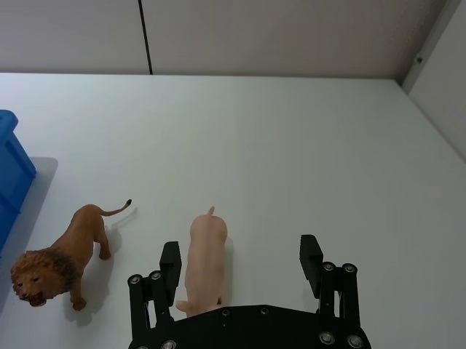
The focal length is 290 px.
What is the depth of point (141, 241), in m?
0.266
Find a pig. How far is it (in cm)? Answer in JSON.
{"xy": [204, 262], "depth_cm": 20.9}
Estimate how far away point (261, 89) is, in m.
0.454
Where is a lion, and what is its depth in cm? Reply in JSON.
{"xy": [58, 265], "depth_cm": 18.4}
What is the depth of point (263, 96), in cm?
44.2
